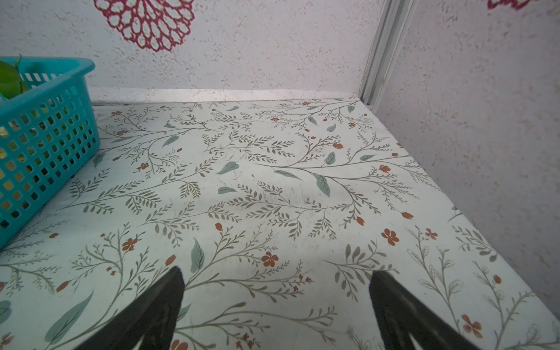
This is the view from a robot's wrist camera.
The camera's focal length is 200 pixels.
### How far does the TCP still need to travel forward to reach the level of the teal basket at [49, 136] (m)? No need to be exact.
0.14 m

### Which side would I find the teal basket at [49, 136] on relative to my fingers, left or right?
left

